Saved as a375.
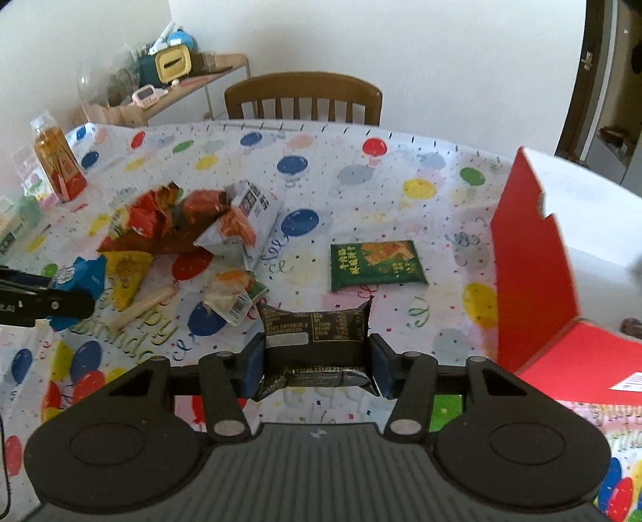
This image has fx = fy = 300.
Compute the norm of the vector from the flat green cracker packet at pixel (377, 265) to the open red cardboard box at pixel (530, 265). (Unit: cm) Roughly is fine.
13
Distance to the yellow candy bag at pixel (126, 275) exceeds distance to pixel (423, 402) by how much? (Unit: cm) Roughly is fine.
20
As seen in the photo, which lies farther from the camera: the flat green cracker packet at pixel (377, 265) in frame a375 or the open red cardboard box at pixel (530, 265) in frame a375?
flat green cracker packet
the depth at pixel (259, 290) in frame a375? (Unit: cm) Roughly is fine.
24
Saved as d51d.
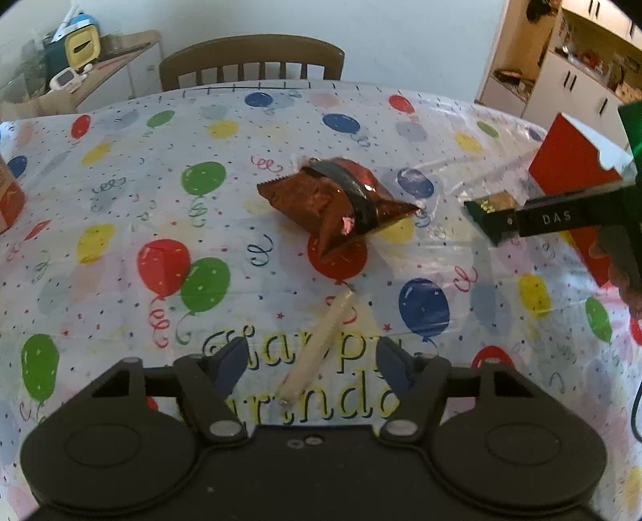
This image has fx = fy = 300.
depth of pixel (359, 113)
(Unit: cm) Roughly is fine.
35
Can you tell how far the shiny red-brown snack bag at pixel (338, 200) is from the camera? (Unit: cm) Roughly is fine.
18
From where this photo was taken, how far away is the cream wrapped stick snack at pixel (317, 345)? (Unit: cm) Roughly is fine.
17
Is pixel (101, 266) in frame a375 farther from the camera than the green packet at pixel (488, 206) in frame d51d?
No.
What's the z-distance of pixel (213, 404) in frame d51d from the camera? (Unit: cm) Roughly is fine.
7
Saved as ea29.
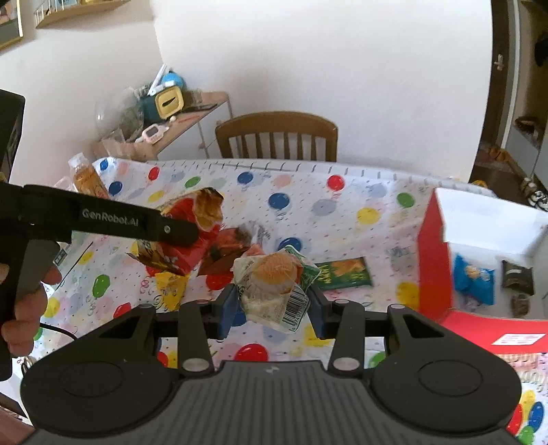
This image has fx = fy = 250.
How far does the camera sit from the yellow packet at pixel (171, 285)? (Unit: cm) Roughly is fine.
36
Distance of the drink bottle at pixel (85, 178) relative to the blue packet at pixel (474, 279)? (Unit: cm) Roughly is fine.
77
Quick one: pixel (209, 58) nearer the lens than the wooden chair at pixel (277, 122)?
No.
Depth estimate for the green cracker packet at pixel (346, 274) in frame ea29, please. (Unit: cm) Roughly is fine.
35
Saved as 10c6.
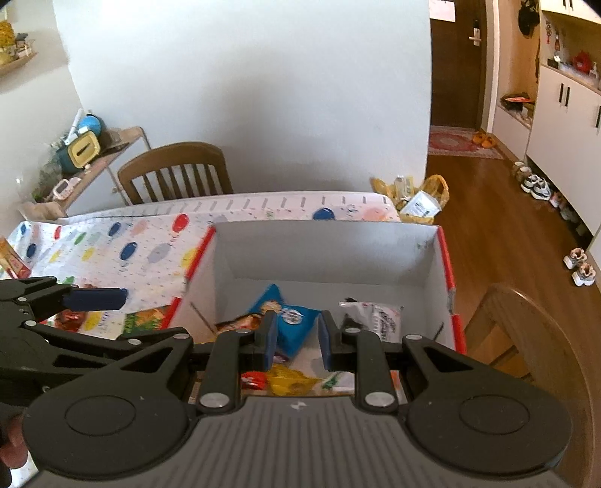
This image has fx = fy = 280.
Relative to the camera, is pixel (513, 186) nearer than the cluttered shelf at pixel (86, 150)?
No.
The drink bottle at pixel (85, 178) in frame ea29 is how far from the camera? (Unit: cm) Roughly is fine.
48
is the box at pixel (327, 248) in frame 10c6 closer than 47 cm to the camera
Yes.
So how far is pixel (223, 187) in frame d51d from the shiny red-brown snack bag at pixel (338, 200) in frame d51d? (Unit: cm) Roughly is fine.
12
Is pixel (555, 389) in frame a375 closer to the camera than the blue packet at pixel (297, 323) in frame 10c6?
Yes.
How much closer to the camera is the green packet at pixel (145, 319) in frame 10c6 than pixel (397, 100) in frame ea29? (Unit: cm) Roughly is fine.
57
